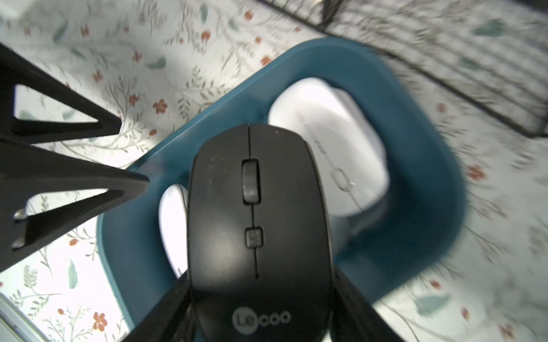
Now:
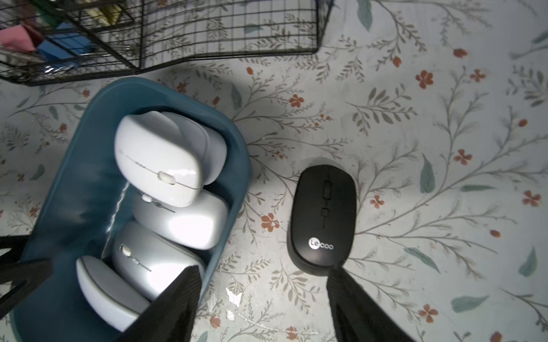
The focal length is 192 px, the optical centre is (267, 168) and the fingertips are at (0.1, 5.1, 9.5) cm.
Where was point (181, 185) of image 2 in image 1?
[350, 197]
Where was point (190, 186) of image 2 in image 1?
[359, 204]
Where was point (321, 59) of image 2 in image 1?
[529, 149]
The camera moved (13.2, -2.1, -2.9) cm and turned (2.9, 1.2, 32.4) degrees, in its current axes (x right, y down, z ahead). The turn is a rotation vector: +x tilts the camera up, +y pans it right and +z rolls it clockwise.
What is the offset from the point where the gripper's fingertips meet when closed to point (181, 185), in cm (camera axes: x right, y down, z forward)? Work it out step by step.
Match in image 1: (350, 197)
Lens distortion: small
With the camera's turn undone = (350, 197) rotated by (-2.9, -1.2, -32.4) degrees = (351, 158)
Shift in x = 351 - 181 = 170 px
Pixels from centre = 351 - 267 = 84 px
Depth = (focal length * move right - pixels from centre * move ahead) / shift = (192 * 13.2 - 84 * (-2.9)) / 170 = (2534.4 - (-243.6)) / 170 = 2778 / 170 = 16.3 cm
Right of the camera = (x - centre x) * depth / focal length = (181 - 267) * 16.3 / 192 = -7.3 cm
Down from the camera = (y - centre y) * depth / focal length = (185 - 168) * 16.3 / 192 = 1.4 cm
Offset = (right, down, depth) - fingertips = (-7.3, 1.4, 16.3) - (0.1, 5.1, 9.5) = (-7.4, -3.7, 6.8) cm
Between the fingers? no
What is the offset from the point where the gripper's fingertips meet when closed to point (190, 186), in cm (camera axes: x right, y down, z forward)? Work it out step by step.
Match in image 1: (359, 204)
Lens distortion: small
With the camera's turn undone = (359, 204) rotated by (-2.9, -1.2, -32.4) degrees = (362, 159)
Shift in x = 362 - 190 = 172 px
Pixels from centre = 362 - 267 = 95 px
Depth = (focal length * move right - pixels from centre * move ahead) / shift = (192 * 13.2 - 95 * (-2.9)) / 172 = (2534.4 - (-275.5)) / 172 = 2809.9 / 172 = 16.3 cm
Right of the camera = (x - centre x) * depth / focal length = (190 - 267) * 16.3 / 192 = -6.5 cm
Down from the camera = (y - centre y) * depth / focal length = (186 - 168) * 16.3 / 192 = 1.5 cm
Offset = (right, down, depth) - fingertips = (-6.5, 1.5, 16.3) - (0.1, 5.1, 9.5) = (-6.6, -3.6, 6.8) cm
Between the fingers? no
